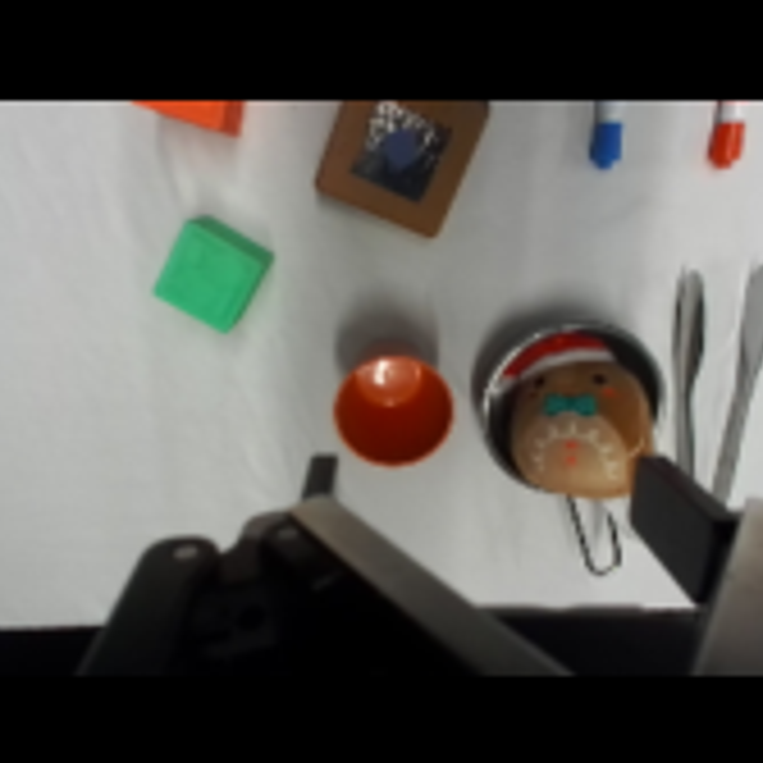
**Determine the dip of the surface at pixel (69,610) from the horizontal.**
approx. 0°

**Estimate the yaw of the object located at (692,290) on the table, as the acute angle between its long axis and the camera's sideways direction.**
approx. 82°

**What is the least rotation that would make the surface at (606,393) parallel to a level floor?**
approx. 44°

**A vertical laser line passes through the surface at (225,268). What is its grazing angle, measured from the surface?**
approx. 88°

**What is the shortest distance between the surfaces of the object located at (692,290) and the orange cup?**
approx. 0.192 m

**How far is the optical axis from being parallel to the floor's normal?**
approx. 18°

